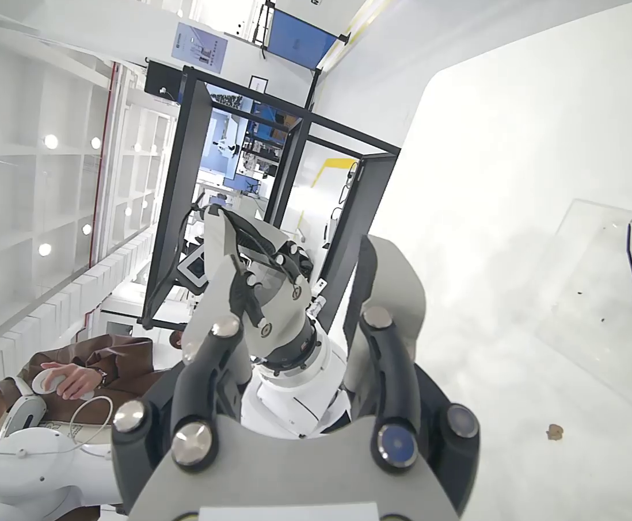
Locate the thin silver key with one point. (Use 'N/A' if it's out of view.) N/A
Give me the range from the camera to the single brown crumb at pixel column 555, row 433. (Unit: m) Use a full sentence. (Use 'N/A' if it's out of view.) From where the picture was taken, the single brown crumb at pixel column 555, row 433 is about 0.21 metres away.
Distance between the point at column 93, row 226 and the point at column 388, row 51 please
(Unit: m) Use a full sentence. A straight line from the point at column 93, row 226 to the point at column 388, row 51 would be 4.86 metres long.
